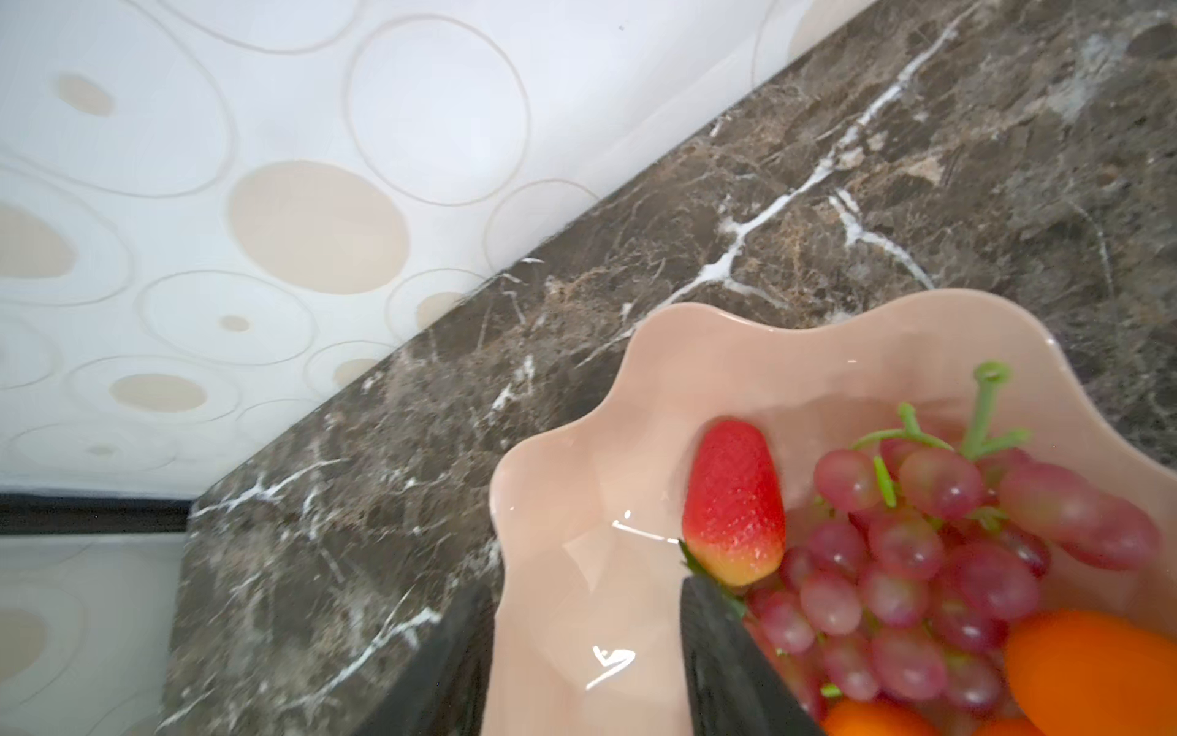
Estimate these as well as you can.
Would you mind estimating how wide the strawberry is, in mm? No need to be exact. Spell it out.
Thirty-eight millimetres
How far is the strawberry from where the picture was taken, in mm? No need to be exact. Spell it out.
One hundred sixty-three millimetres
